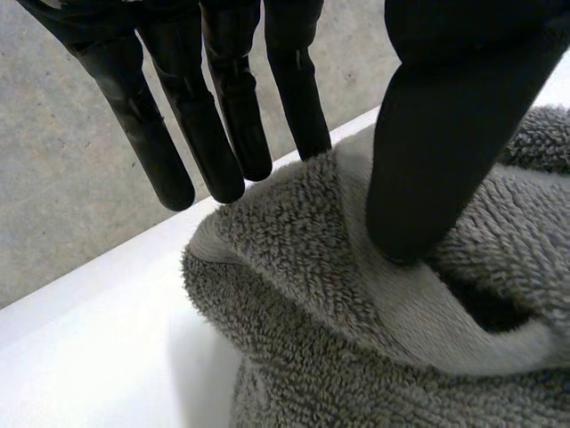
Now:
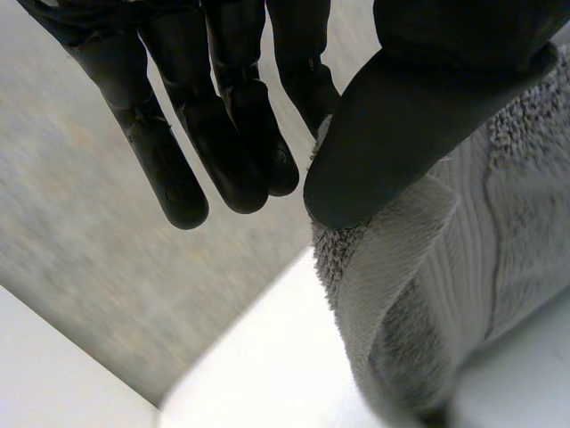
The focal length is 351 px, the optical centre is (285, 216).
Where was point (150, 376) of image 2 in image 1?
out of view
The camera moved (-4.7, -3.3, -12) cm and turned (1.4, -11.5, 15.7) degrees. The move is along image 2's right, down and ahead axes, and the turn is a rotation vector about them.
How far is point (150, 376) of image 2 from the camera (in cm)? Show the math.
In image 1: out of view, so can't triangulate
Depth by eye ≈ 66.1 cm
